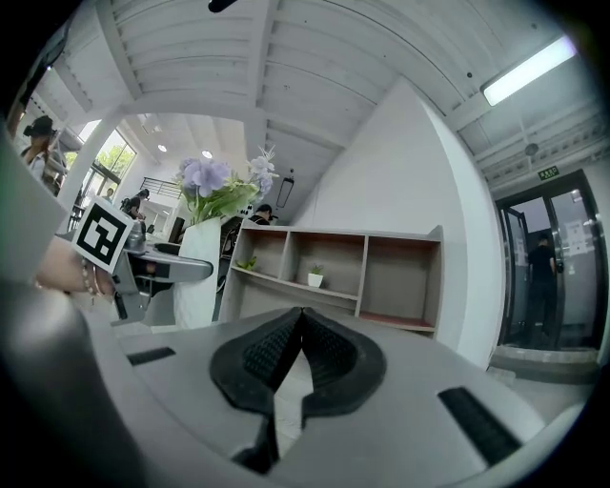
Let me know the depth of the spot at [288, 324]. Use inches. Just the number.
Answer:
3.5
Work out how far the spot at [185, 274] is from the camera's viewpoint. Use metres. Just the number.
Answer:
0.146
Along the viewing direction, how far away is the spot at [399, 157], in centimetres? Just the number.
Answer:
83.8
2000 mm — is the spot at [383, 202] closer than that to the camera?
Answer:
Yes.
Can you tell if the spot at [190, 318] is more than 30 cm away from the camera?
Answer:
No.
